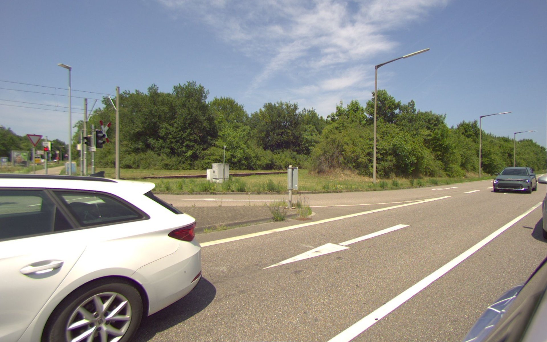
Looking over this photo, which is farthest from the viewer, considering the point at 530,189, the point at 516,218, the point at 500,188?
the point at 500,188

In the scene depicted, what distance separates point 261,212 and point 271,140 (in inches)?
1886

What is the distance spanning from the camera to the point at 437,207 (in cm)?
1055

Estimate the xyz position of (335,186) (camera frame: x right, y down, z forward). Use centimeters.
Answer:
(416, 113, 1784)

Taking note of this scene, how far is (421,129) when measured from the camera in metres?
35.8

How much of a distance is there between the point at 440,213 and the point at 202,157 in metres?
36.8

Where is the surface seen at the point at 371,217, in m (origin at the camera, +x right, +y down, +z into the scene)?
(3.08, 1.43, 8.54)

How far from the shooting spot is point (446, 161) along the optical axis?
119 ft

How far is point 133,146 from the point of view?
40.5 meters

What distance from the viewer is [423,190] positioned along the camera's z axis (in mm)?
18868

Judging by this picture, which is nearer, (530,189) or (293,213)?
(293,213)

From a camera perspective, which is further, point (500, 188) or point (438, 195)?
point (500, 188)

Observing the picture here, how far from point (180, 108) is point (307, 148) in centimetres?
2673

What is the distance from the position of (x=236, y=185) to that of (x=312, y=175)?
14675mm

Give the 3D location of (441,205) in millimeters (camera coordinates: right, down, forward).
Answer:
(6824, 1440, 11234)

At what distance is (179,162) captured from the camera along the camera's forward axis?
41348 millimetres

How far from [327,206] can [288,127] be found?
46105mm

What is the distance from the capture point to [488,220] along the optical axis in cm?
801

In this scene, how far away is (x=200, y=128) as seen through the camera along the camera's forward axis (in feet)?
140

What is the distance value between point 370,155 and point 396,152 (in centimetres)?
267

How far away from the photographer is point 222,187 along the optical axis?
51.9 feet

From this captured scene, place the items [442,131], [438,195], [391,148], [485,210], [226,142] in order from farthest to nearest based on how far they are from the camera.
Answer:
[226,142]
[442,131]
[391,148]
[438,195]
[485,210]

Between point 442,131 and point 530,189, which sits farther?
point 442,131
